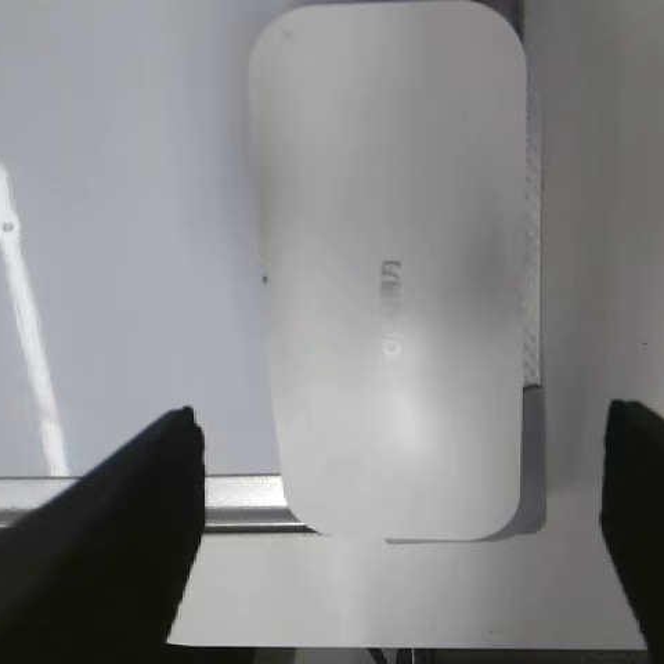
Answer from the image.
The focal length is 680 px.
I need to line up with the eraser at column 392, row 263. How far sideways? I need it in millimeters. Leave out the unit. Use signs: + is right. -> -1
Does the hand have to go higher or lower in its camera image to point at the eraser at column 392, row 263? -> up
What is the forward (approach-axis) distance from the jaw tips to the eraser at column 392, row 263? I need it in millimeters. Leave out the unit. -> 55
